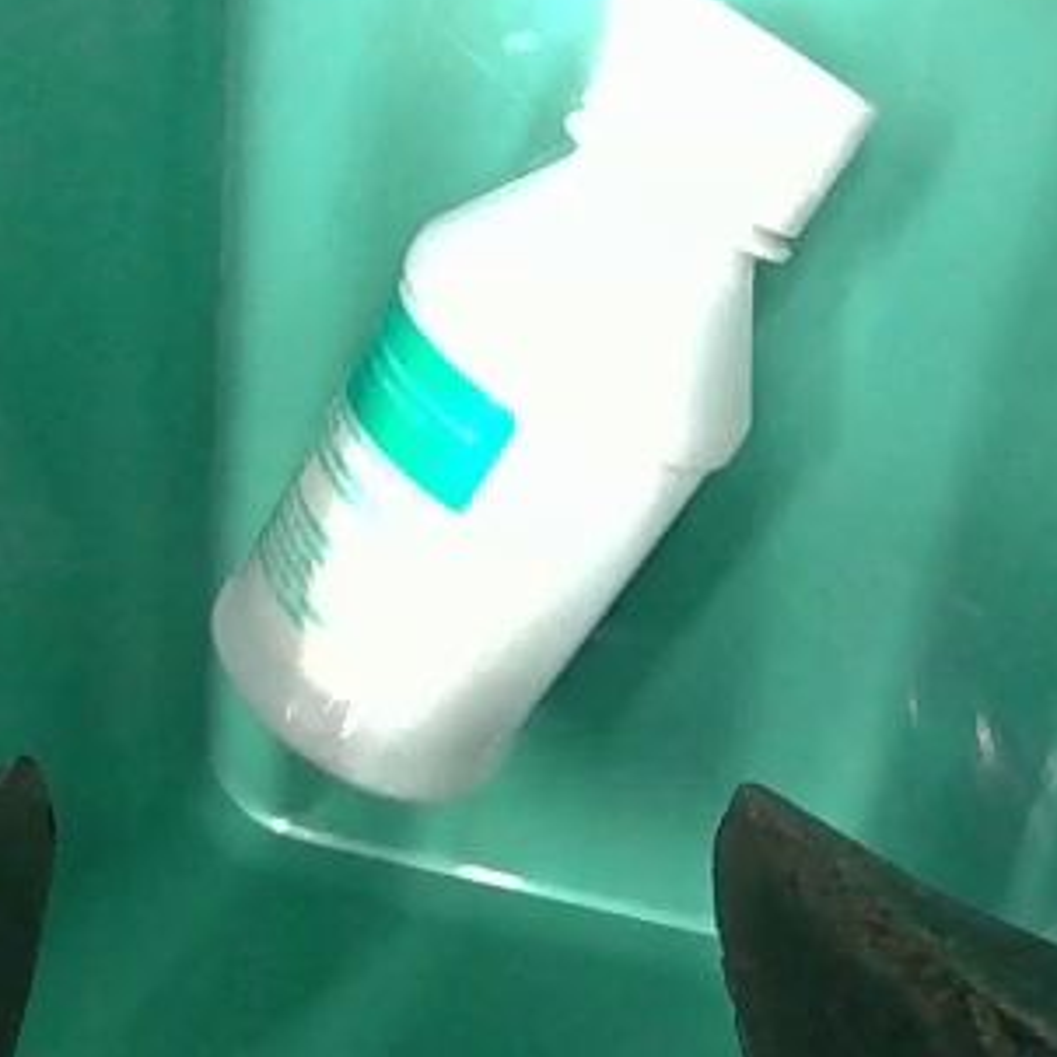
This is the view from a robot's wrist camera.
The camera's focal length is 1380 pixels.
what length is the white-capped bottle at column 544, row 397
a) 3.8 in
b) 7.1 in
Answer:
a
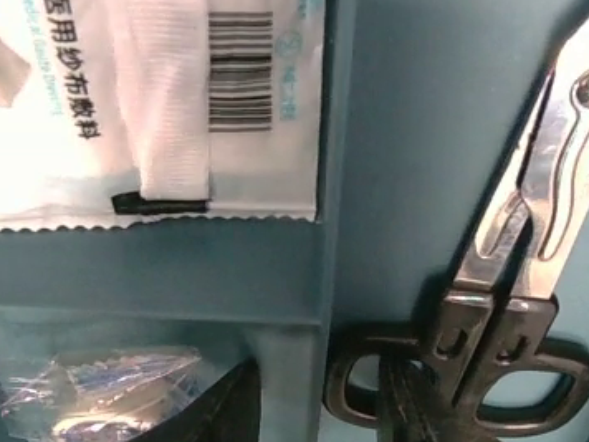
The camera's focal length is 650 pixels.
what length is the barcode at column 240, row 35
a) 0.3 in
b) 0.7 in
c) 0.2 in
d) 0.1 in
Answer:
b
